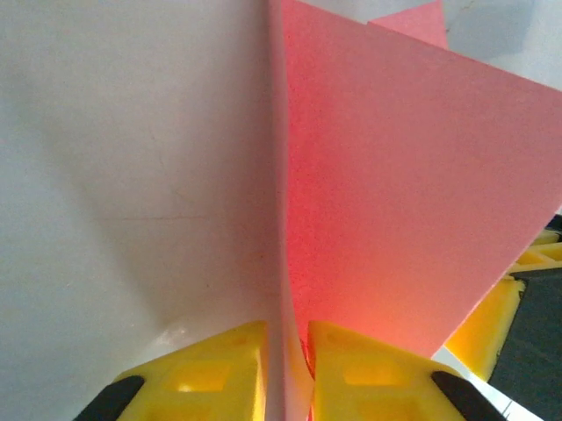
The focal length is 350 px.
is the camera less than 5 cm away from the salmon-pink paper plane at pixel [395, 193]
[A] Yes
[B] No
B
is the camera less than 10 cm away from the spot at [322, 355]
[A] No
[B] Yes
B
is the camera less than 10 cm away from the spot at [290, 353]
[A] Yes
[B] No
B
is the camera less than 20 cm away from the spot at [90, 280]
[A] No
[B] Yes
B
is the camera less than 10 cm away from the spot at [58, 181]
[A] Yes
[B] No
A
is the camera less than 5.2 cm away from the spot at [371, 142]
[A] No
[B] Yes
A
